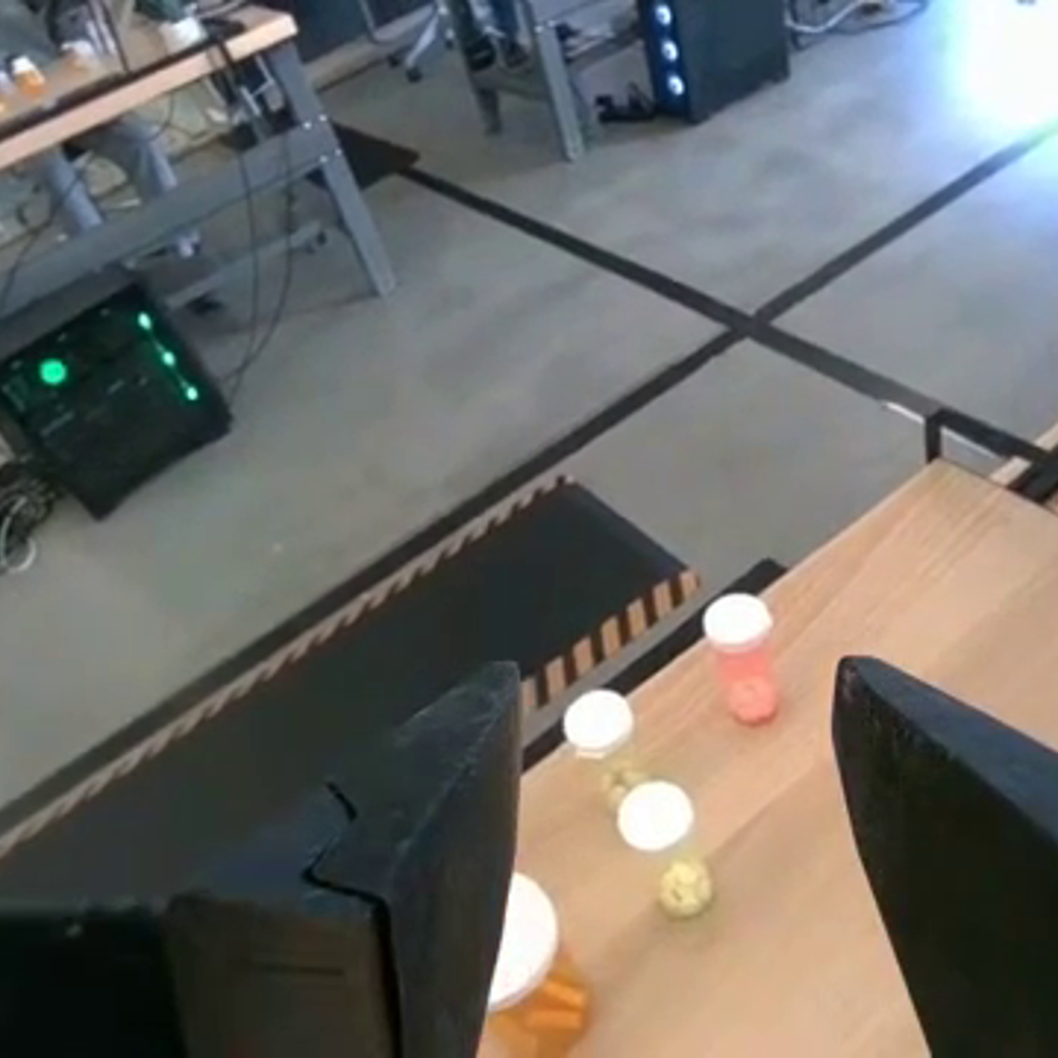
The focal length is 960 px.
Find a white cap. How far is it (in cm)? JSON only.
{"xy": [530, 930], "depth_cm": 31.4}
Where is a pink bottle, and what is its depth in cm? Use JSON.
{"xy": [739, 621], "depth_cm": 39.1}
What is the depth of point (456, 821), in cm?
7.5
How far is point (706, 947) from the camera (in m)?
0.361
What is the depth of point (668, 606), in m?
1.765
